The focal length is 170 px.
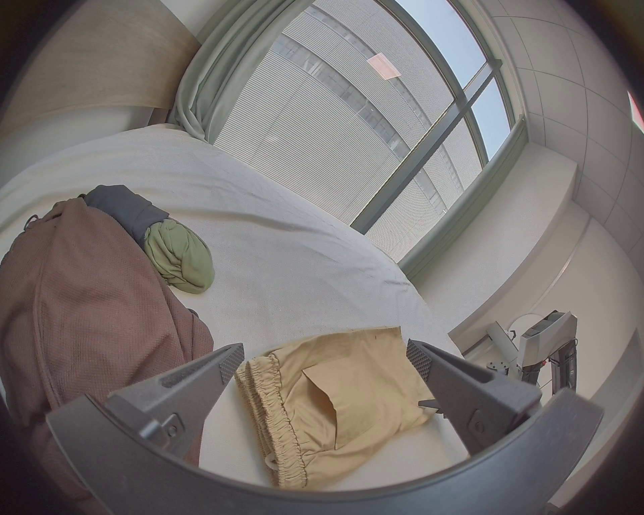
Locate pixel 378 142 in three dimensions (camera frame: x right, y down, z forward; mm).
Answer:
(438, -892, 1160)

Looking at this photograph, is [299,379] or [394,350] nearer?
[299,379]

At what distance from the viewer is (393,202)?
1.42 metres

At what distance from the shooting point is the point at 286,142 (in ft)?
3.30

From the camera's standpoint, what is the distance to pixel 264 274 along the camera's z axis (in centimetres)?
34.5

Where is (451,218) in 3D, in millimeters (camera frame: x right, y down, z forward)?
(1344, -404, 1518)

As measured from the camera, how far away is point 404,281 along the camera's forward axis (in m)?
1.18

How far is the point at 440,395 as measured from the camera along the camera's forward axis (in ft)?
0.18

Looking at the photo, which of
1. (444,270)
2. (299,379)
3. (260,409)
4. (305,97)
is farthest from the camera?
(444,270)

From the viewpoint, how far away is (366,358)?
0.33 m

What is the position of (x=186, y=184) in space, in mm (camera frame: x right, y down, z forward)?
(-365, -198, 375)

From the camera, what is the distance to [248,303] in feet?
0.89

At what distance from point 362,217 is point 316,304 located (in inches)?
50.26

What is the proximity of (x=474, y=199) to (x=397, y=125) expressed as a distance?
1.16 meters

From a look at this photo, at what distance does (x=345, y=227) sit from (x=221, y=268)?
3.425 feet

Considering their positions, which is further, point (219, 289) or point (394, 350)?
point (394, 350)

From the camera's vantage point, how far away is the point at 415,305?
89.1 centimetres

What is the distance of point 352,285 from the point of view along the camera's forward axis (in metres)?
0.57

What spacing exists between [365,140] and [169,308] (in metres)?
1.44

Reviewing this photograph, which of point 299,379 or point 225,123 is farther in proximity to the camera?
point 225,123

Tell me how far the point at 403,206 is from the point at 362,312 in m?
1.35

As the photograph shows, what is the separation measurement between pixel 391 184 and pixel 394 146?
32.0cm

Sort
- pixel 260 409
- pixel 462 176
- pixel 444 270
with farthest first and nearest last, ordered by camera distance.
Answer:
pixel 444 270 > pixel 462 176 > pixel 260 409
